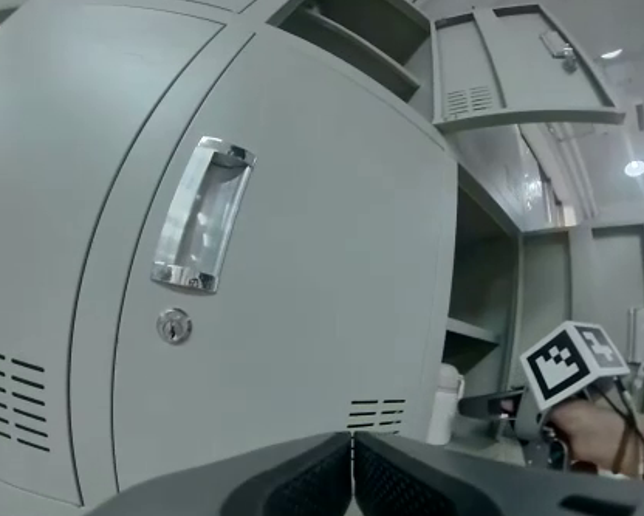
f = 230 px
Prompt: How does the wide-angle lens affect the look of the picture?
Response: It makes the straight edges of the cabinet look curved.

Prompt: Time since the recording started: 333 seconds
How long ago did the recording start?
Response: 333 seconds ago

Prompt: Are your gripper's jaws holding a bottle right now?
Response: No, the jaws are closed together with no bottle between them.

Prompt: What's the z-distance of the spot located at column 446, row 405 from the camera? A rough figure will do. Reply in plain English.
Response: The camera sees the spot located at column 446, row 405 at a depth of 29cm.

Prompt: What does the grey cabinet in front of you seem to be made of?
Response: Painted metal

